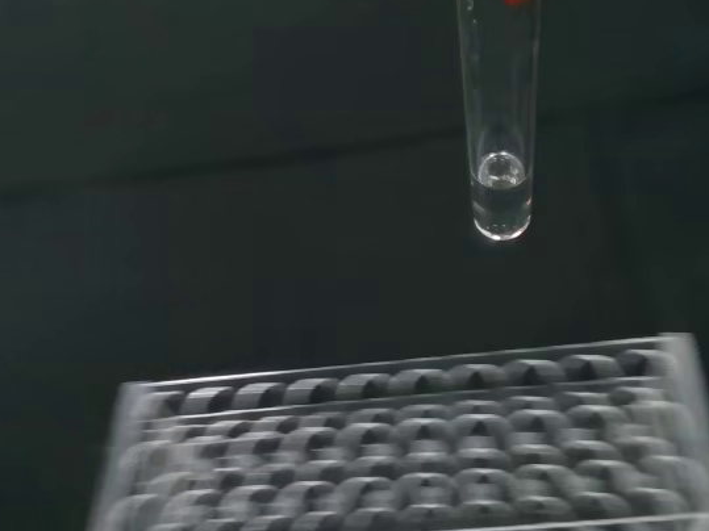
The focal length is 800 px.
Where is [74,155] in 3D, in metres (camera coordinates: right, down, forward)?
(-0.207, -0.081, 0.592)

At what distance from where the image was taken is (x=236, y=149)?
0.57 m

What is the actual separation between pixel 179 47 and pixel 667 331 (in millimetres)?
436

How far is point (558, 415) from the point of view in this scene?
0.41m

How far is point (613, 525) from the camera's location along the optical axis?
14.83 inches

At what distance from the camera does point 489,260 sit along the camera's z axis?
48.0 centimetres

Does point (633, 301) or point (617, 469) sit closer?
point (617, 469)

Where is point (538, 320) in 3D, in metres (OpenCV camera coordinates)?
(0.103, 0.030, 0.451)

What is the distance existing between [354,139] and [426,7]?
0.504 feet

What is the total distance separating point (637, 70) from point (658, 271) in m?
0.17

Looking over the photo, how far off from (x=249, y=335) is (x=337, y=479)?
0.11m

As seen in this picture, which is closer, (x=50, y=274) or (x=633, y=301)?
(x=633, y=301)

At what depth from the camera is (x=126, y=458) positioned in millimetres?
371

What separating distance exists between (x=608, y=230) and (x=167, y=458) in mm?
282

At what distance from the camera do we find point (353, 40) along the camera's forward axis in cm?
63.0

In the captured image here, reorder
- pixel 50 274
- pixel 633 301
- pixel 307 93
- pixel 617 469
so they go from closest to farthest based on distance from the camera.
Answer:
pixel 617 469, pixel 633 301, pixel 50 274, pixel 307 93

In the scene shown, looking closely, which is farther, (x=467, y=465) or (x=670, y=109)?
(x=670, y=109)

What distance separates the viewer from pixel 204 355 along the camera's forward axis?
0.47m

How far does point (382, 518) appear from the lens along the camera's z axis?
0.39m

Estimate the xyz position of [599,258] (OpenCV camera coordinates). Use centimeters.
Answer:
(14.2, -0.4, 47.0)

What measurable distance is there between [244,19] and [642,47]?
314 mm

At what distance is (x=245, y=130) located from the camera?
1.911 ft

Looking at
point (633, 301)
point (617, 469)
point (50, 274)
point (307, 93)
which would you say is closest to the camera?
point (617, 469)
